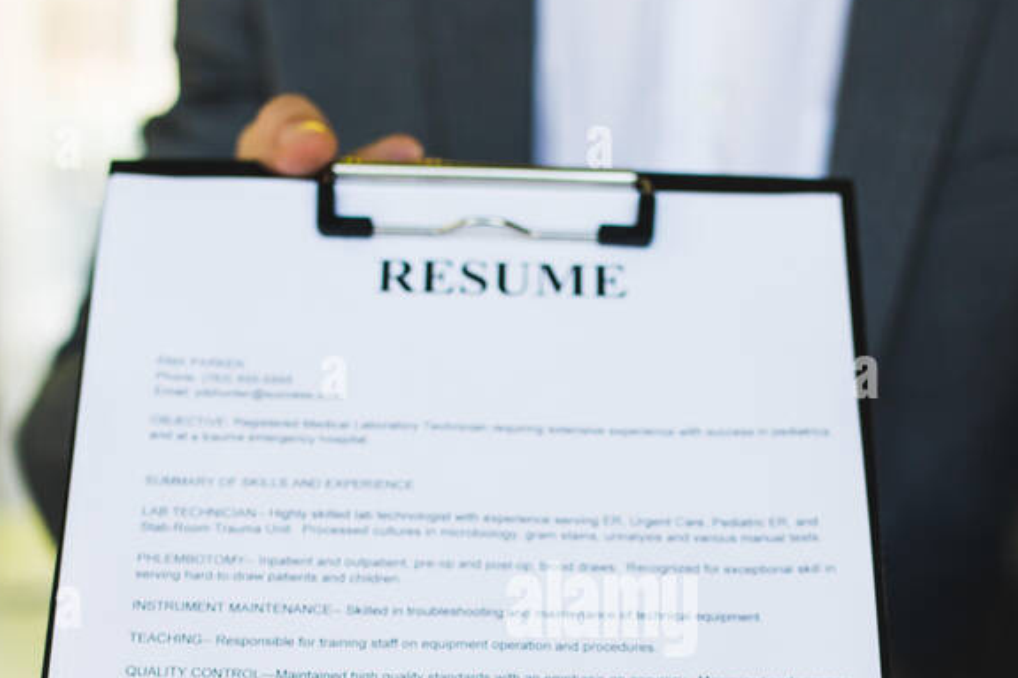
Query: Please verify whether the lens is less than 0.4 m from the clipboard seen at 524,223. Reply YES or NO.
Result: NO
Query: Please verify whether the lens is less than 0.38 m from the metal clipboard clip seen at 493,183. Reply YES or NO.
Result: NO
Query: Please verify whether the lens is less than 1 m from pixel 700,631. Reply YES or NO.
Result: YES
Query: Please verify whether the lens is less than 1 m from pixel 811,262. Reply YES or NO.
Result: YES
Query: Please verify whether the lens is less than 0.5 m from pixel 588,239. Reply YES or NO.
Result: NO
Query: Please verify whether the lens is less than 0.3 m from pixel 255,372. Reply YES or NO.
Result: NO
